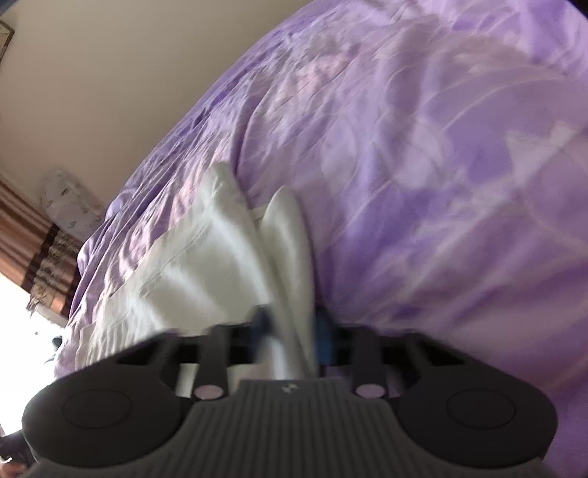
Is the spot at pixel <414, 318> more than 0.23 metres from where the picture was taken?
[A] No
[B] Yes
A
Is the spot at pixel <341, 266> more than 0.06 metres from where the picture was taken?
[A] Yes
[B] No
A
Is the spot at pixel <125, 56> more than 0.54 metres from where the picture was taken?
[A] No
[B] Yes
B
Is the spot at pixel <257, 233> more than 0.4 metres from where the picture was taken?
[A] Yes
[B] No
B
